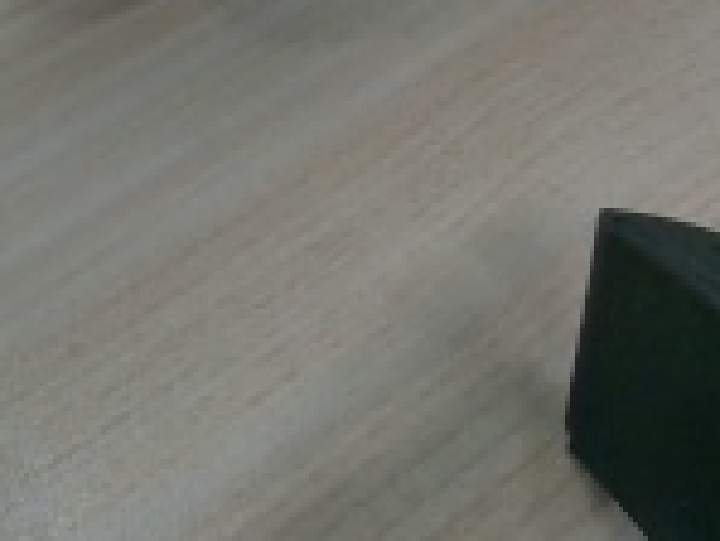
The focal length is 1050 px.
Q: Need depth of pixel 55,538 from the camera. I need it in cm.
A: About 9.9 cm from the camera.
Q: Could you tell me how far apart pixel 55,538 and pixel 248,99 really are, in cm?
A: About 5.6 cm, straight-line.
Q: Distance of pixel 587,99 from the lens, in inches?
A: It's roughly 5.4 in from the lens.
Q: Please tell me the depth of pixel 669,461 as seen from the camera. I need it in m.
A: 0.088 m from the camera.
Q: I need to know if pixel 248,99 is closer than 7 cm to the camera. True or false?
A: False
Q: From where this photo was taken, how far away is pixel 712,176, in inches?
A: About 5.4 in.
